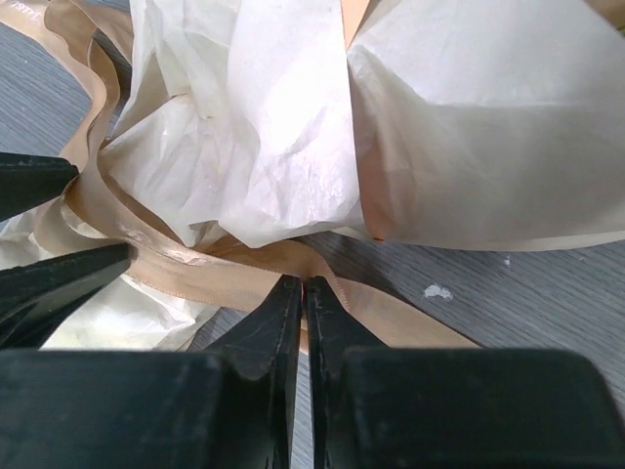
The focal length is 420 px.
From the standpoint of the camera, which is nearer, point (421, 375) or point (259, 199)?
point (421, 375)

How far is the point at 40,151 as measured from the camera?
27.6 cm

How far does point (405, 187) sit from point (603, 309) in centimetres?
8.7

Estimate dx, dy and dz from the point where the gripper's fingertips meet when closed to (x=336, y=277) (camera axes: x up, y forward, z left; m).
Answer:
(0.000, 0.019, -0.013)

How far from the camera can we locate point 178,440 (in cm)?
3.1

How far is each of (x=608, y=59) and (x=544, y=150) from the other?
0.016 m

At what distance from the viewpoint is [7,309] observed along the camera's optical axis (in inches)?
4.26

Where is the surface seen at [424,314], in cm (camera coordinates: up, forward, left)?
(-3.0, 15.9, -4.2)

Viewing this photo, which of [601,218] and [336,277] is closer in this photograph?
[601,218]

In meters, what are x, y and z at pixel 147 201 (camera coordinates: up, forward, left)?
(0.010, 0.129, 0.050)

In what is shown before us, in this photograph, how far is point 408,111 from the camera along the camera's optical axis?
0.269 ft

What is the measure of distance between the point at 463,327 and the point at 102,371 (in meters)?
0.145

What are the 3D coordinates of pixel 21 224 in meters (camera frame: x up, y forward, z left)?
(0.004, 0.168, 0.117)

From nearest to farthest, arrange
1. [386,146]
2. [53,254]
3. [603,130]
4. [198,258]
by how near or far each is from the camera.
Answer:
1. [603,130]
2. [386,146]
3. [198,258]
4. [53,254]

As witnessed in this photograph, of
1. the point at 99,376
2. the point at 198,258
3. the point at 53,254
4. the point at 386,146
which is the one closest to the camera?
the point at 99,376

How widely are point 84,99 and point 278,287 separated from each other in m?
0.197

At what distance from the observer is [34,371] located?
0.033 m

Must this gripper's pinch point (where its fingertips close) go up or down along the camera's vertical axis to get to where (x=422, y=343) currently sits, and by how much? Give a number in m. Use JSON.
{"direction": "down", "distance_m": 0.023}

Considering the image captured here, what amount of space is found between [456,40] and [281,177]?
0.044 metres

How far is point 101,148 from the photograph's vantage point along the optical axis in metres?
0.149

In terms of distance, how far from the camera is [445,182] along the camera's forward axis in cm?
8.9

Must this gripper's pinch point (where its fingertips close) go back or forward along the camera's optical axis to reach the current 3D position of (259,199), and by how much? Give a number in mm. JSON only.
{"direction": "back", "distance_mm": 50}

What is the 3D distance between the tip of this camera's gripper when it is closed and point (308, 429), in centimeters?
8.9

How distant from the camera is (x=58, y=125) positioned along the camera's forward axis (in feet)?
0.862

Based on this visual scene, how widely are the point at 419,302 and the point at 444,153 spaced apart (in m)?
0.091

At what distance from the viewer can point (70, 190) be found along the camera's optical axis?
0.491 feet

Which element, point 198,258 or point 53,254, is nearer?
point 198,258
